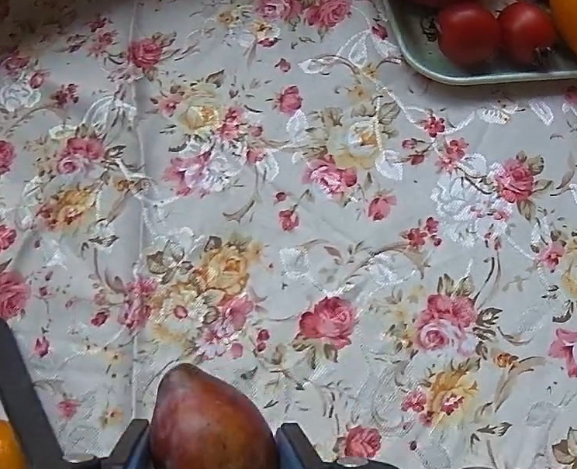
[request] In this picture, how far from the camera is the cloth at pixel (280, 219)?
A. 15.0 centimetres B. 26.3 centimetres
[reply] B
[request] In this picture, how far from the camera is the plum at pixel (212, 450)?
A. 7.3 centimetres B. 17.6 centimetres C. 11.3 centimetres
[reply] C
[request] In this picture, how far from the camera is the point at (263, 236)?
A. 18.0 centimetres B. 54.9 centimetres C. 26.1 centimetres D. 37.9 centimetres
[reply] C
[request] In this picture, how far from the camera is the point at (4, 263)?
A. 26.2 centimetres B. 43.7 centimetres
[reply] A
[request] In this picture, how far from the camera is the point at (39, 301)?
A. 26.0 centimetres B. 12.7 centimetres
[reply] A
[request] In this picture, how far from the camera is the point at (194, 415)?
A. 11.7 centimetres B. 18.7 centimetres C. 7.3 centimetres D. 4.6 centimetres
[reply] A
